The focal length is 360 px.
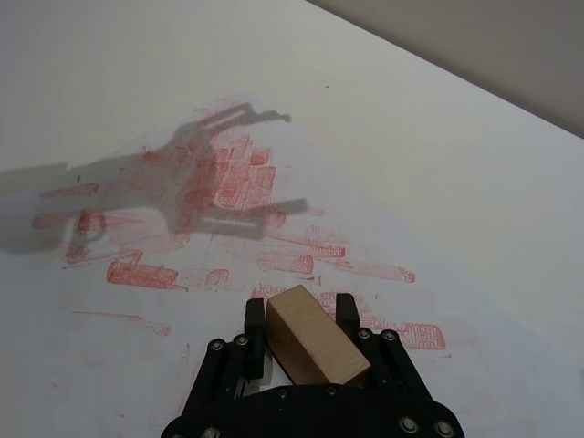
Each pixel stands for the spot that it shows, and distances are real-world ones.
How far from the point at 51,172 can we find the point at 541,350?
30.2cm

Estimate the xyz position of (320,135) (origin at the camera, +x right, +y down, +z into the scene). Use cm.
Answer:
(1.8, -5.7, 24.5)

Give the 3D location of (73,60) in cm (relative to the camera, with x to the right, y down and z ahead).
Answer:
(-20.0, -14.4, 32.2)

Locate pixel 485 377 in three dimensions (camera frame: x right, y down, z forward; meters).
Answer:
(0.084, 0.070, 0.156)

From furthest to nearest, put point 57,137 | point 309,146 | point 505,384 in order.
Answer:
point 57,137, point 309,146, point 505,384

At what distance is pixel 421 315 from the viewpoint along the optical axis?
6.81 inches

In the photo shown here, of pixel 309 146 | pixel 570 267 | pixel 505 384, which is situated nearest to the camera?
pixel 505 384

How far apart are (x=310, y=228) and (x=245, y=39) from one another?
0.206 metres

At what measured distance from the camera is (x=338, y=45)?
0.304 m

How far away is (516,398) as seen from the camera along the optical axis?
151 millimetres

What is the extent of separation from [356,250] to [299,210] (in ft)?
0.135

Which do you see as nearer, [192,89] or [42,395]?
[42,395]

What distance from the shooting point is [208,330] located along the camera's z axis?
172mm

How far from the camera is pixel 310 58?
0.968 ft

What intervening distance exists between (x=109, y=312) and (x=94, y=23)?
1.054 ft

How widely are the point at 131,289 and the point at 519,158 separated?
243 mm

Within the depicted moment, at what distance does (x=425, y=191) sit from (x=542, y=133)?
98mm

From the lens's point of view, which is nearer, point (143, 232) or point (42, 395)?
point (42, 395)

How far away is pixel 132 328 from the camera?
0.174 m

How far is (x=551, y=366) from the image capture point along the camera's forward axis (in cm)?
15.8

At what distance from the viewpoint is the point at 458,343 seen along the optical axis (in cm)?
16.5

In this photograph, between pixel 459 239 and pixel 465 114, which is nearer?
pixel 459 239

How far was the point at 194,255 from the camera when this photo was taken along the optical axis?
0.646ft
